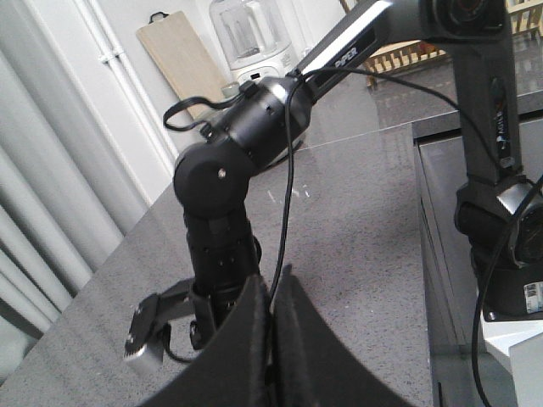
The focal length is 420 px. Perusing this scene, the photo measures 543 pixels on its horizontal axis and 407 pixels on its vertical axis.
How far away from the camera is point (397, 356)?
1.433 feet

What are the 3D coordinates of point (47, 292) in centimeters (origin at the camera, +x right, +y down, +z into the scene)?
(-40.2, 19.0, 75.8)

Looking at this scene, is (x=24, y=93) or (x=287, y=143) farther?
(x=24, y=93)

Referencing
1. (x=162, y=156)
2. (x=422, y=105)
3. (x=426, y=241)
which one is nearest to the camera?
(x=426, y=241)

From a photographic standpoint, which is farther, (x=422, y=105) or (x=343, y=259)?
(x=422, y=105)

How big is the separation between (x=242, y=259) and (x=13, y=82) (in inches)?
26.30

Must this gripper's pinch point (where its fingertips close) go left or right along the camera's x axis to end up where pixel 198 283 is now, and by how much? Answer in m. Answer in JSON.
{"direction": "left", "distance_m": 0.060}

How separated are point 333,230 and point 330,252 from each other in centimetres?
5.3

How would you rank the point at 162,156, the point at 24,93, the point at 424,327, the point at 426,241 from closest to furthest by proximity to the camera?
the point at 424,327 < the point at 426,241 < the point at 24,93 < the point at 162,156

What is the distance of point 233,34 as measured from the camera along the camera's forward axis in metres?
1.272

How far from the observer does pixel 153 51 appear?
1.126 meters

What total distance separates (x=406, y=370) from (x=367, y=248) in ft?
0.655

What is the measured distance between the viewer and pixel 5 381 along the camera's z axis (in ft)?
2.113

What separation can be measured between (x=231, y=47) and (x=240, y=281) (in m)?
1.084

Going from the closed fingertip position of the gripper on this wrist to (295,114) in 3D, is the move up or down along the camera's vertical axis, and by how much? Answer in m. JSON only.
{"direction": "up", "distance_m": 0.089}

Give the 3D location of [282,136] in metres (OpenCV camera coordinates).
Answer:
(0.008, -0.040, 0.326)

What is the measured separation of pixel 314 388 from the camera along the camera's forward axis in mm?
65

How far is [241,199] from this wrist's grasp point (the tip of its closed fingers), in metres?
0.212

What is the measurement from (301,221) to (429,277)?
24.1cm

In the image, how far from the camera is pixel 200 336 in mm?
354

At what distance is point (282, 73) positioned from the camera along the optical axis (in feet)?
4.006

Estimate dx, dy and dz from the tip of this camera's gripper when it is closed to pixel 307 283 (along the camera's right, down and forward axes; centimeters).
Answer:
(5.0, 10.1, 46.5)

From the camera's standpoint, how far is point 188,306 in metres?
0.347

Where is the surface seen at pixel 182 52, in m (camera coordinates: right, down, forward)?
(-0.262, -0.396, 1.237)

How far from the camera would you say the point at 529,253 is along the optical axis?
47.0 cm

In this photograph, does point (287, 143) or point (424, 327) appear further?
point (424, 327)

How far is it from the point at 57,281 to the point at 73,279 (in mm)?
32
